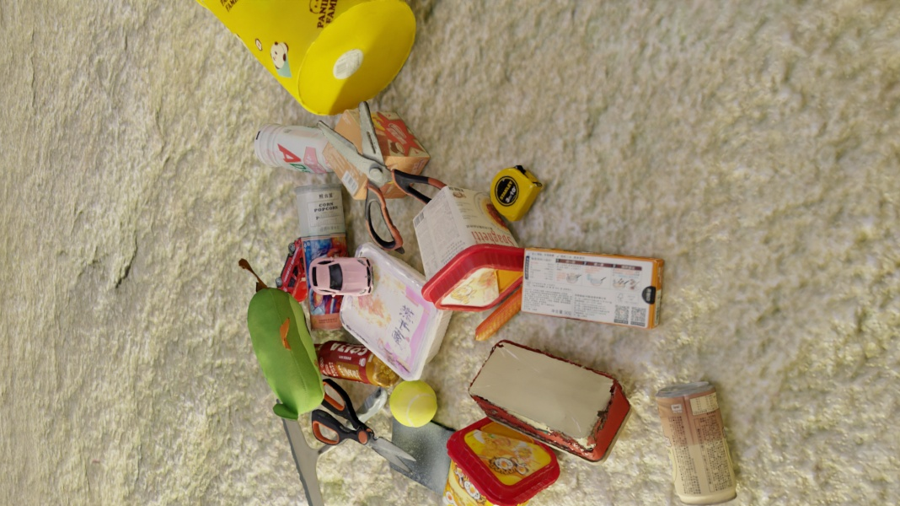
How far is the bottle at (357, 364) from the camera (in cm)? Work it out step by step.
Edges: (317, 362), (400, 378)
Real span across the line of sight ≈ 12.6 cm
Span in the image = √((400 - 317)² + (378 - 362)²) = 85 px
Focal length ≈ 770 px
Depth = focal length · real span / span in the image = 770 · 12.6 / 85 = 114.1 cm
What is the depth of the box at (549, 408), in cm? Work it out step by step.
Edges: (479, 368), (622, 425)
Real span across the line of sight ≈ 17.3 cm
Span in the image = √((622 - 479)² + (425 - 368)²) = 154 px
Depth = focal length · real span / span in the image = 770 · 17.3 / 154 = 86.5 cm
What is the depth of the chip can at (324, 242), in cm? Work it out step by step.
Edges: (318, 184), (333, 330)
Real span across the line of sight ≈ 21.9 cm
Span in the image = √((333 - 318)² + (330 - 184)²) = 147 px
Depth = focal length · real span / span in the image = 770 · 21.9 / 147 = 114.7 cm
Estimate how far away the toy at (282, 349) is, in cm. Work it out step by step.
Edges: (244, 259), (296, 419)
Real span across the line of sight ≈ 25.0 cm
Span in the image = √((296 - 244)² + (419 - 259)²) = 168 px
Depth = focal length · real span / span in the image = 770 · 25.0 / 168 = 114.6 cm
